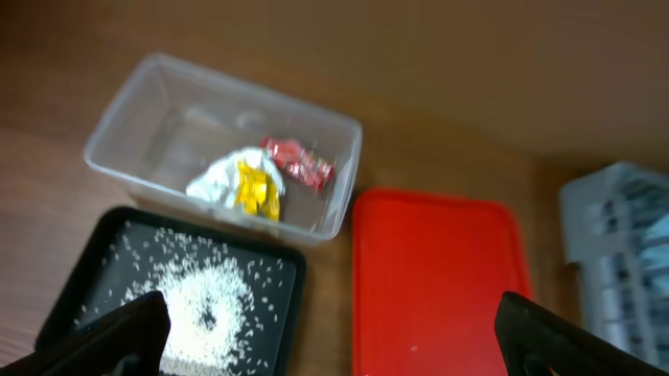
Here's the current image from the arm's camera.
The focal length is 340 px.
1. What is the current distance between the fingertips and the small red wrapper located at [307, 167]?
43.7 cm
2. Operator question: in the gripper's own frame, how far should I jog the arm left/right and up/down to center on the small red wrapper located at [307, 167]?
left by 4.3 cm, down by 13.0 cm
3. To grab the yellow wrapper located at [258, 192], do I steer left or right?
left
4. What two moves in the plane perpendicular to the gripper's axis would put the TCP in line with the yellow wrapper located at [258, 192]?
left by 10.7 cm, down by 14.1 cm
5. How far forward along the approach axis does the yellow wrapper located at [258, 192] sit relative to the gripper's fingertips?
35.0 cm
